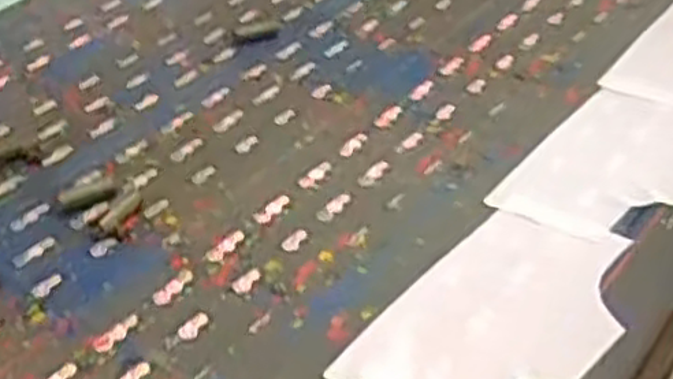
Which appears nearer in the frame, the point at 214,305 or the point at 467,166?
the point at 214,305

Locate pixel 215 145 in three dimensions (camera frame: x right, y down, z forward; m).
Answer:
(-0.143, -0.050, 1.053)

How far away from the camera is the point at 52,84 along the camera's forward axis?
117.6 centimetres

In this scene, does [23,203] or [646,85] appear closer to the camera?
[23,203]

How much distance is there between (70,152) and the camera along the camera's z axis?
1018 mm

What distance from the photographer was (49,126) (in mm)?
1084

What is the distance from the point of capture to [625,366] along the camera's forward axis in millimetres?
791

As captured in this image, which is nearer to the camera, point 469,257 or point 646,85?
point 469,257

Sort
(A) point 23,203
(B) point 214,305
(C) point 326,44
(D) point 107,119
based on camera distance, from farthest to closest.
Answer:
(C) point 326,44 → (D) point 107,119 → (A) point 23,203 → (B) point 214,305

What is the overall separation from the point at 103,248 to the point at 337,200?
248 millimetres

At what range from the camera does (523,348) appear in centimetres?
78.6

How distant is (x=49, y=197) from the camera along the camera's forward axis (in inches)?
37.82

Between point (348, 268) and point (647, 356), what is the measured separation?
10.88 inches

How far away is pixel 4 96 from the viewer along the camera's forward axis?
1163mm

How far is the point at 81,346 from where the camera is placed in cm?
77.0

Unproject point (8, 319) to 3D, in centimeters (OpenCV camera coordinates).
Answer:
(-30.2, 11.9, 79.7)

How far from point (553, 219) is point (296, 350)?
33.1 centimetres

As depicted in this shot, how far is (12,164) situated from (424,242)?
1.563 feet

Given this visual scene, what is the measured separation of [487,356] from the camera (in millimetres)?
774

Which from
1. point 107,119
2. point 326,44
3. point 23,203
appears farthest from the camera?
point 326,44

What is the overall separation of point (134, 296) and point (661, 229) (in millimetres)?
531

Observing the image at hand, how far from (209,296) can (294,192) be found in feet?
0.612

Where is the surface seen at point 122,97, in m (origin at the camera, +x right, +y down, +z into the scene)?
(-0.275, -0.116, 1.146)
